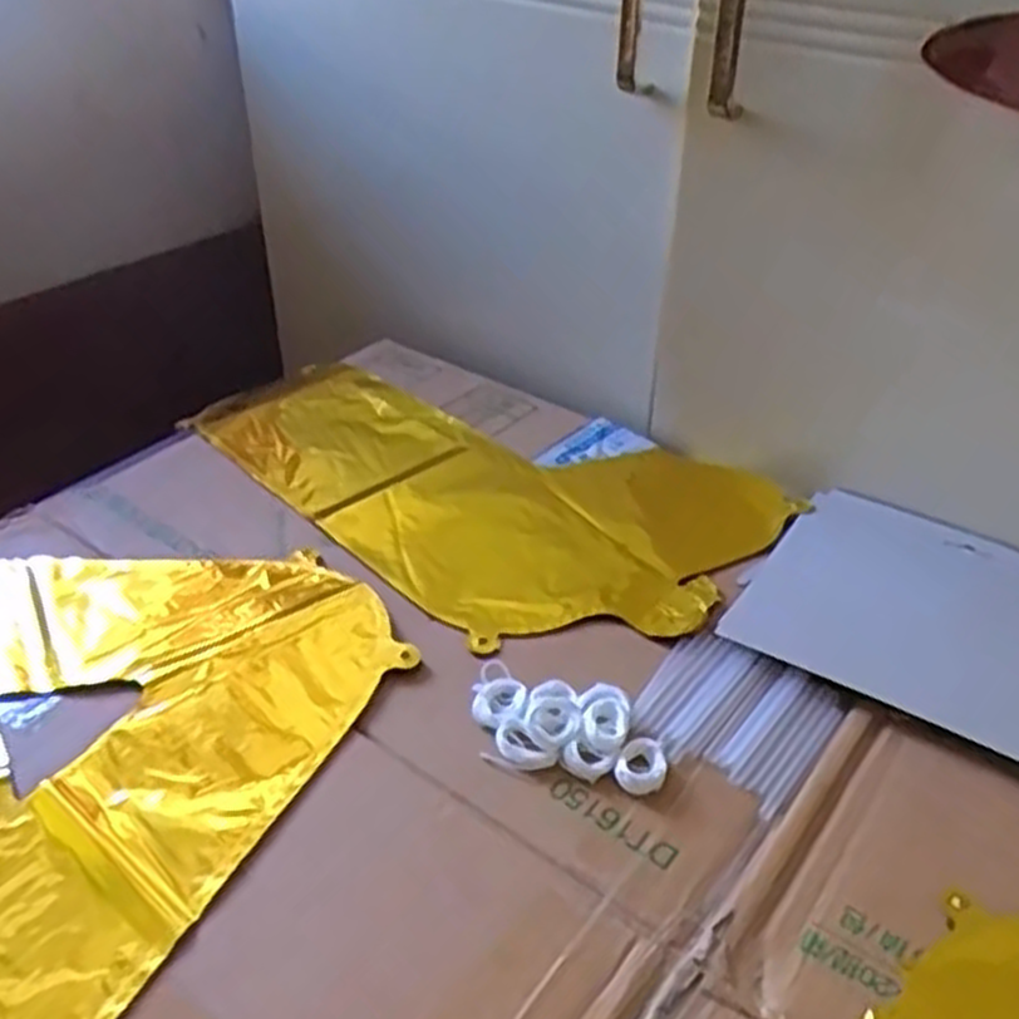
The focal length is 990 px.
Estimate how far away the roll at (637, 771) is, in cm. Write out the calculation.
Edge pixels: (641, 737), (641, 796)
Real size ≈ 2.7 cm
Size in the image = 796 - 737 = 59 px
Depth = focal length × real size / size in the image = 990 × 2.7 / 59 = 45.3 cm
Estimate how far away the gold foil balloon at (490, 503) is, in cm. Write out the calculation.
Edge pixels: (180, 424), (725, 567)
Real size ≈ 37.2 cm
Size in the image = √((725 - 180)² + (567 - 424)²) = 563 px
Depth = focal length × real size / size in the image = 990 × 37.2 / 563 = 65.4 cm
